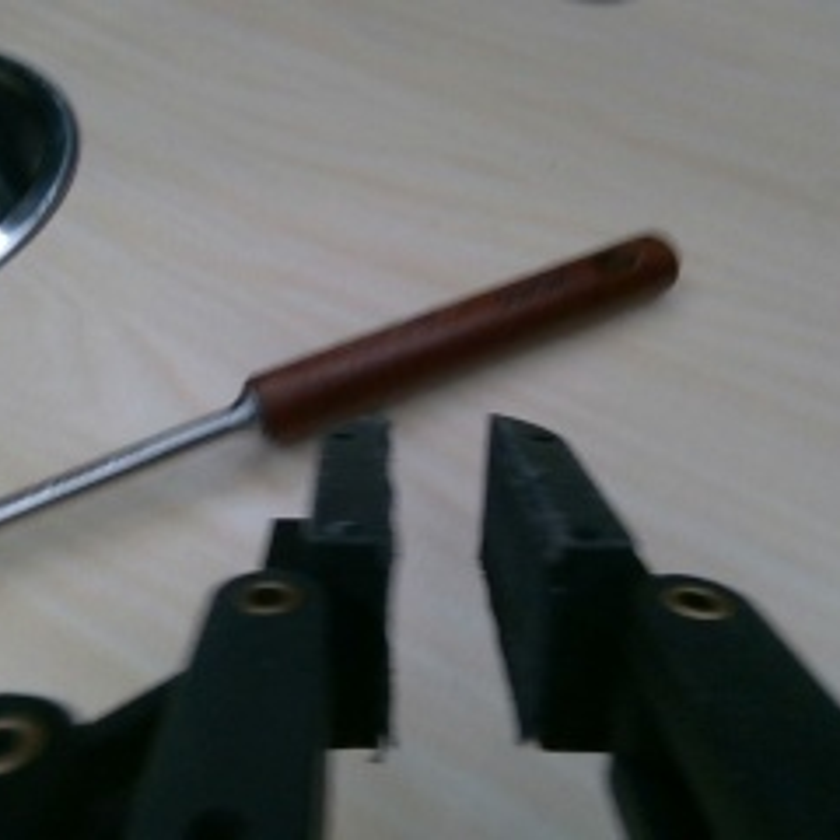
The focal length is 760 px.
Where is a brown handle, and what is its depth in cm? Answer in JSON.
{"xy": [341, 379], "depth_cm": 18.9}
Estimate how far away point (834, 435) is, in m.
0.198
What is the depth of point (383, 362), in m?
0.192
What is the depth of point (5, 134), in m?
0.257
